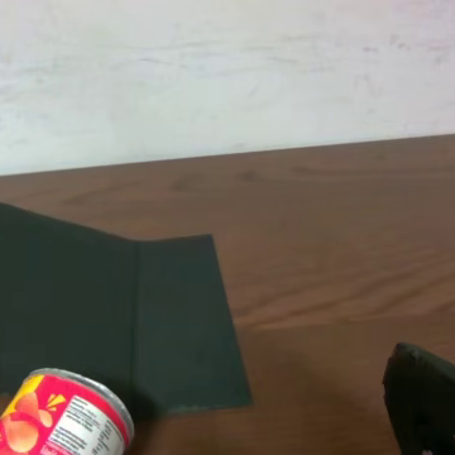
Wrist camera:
Q: find the forward offset of the can seen at (x=65, y=417) from the fingertips along the approach axis
(a) 3 centimeters
(b) 6 centimeters
A: b
Q: Does the end effector need a leftward or rightward shift to align with the can seen at (x=65, y=417)?
(a) left
(b) right
A: a
